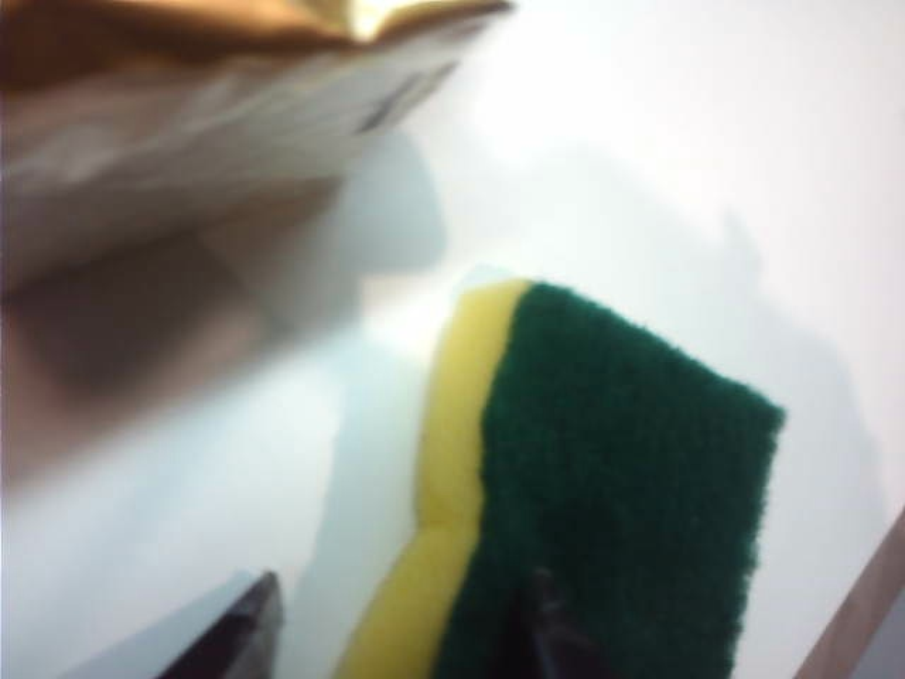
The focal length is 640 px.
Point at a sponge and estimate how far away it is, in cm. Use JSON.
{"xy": [611, 463], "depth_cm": 10.7}
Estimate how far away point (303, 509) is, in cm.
10.6
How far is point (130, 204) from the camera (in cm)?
7.9
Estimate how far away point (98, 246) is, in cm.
8.9
